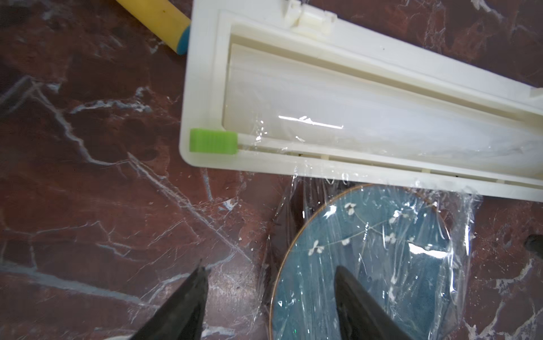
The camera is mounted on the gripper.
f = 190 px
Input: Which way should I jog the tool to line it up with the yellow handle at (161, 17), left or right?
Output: Left.
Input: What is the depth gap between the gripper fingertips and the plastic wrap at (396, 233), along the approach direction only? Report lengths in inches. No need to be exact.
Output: 4 inches.
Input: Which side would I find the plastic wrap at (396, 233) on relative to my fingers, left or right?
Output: Right.
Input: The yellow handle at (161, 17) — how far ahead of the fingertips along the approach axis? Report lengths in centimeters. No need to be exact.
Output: 10 centimeters.
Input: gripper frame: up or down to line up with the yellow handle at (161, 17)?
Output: Up.
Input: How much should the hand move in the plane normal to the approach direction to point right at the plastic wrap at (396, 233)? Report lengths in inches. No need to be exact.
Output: 6 inches to the right / 3 inches down.
